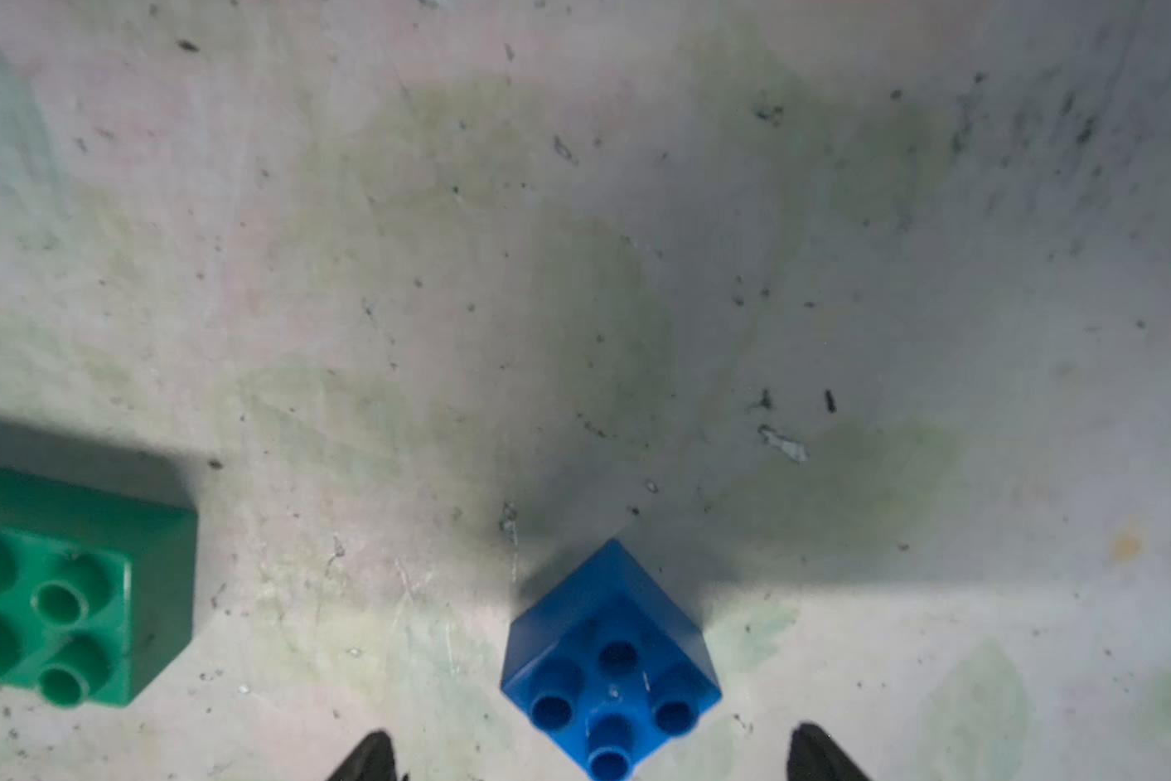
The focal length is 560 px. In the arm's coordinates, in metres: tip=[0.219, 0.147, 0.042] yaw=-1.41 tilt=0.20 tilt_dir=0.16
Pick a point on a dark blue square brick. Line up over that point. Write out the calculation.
Dark blue square brick: at (611, 676)
Where the gripper would land: (583, 695)
Offset right in the picture ≈ 0.005 m
Offset up in the picture ≈ 0.003 m
Picture right, in the arm's axes = (cos(yaw), sin(yaw)) = (cos(-1.41), sin(-1.41)) = (0.160, -0.987)
Picture up, in the arm's axes = (-sin(yaw), cos(yaw)) = (0.987, 0.160)
Move = offset right · picture right + offset up · picture up = 0.005 · (0.160, -0.987) + 0.003 · (0.987, 0.160) = (0.004, -0.004) m
New position = tip + move = (0.219, 0.147) + (0.004, -0.004) = (0.223, 0.143) m
Distance to move = √(0.004² + (-0.004)²) = 0.006 m
Lined up to begin with (within 0.02 m)? 0.006 < 0.02, so yes
